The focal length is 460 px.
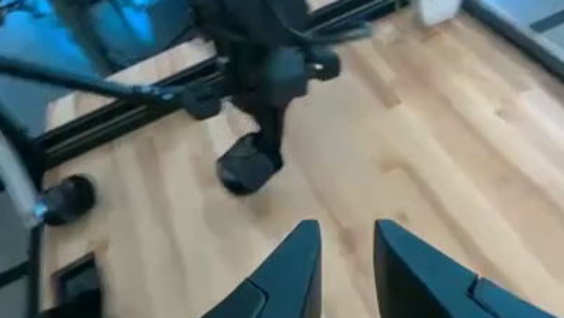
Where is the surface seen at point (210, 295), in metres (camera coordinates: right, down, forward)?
(-0.081, 0.156, 0.532)

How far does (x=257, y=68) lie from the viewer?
46.1 cm

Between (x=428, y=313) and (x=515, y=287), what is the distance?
1.405 ft

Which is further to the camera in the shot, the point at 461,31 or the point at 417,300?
the point at 461,31

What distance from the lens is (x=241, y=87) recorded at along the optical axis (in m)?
0.492

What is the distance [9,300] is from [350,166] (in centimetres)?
159.2

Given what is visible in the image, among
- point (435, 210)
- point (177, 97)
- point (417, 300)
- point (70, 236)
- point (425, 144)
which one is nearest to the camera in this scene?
point (417, 300)

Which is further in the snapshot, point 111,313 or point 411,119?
point 411,119

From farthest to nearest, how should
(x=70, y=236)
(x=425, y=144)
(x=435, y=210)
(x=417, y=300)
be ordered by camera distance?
(x=70, y=236), (x=425, y=144), (x=435, y=210), (x=417, y=300)

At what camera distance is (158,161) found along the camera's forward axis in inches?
27.89

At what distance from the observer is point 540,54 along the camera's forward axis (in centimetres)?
61.2

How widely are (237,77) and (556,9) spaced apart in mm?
1970

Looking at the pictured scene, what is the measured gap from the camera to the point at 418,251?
0.087 m

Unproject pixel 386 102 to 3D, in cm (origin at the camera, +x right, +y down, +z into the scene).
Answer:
(14.8, -7.9, 65.0)

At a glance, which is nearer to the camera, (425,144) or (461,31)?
(425,144)

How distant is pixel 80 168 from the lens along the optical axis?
0.753 metres

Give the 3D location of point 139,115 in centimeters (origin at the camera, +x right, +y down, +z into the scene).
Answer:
(-23.2, -7.1, 77.5)

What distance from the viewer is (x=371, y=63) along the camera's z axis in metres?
0.714

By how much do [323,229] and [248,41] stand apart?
234 millimetres

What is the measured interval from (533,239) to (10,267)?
1870mm

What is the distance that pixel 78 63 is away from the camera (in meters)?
1.854

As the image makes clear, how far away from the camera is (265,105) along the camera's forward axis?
1.649 feet

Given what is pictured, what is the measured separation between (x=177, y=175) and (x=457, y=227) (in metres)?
0.390
